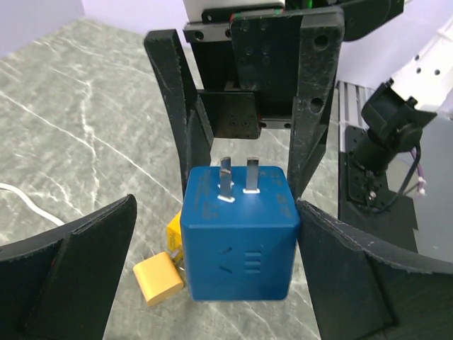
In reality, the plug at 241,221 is 5.6 cm wide.
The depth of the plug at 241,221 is 13.4 cm.
